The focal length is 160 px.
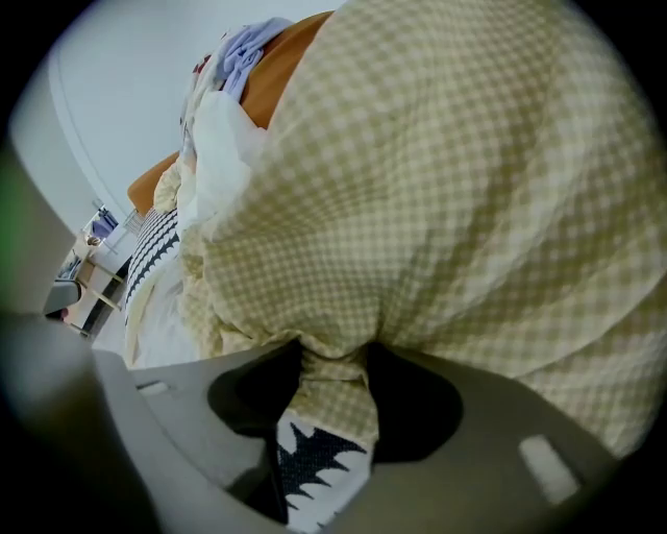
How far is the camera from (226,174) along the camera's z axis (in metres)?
0.173

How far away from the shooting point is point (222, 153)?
0.158 m

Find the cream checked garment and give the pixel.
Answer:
(447,188)
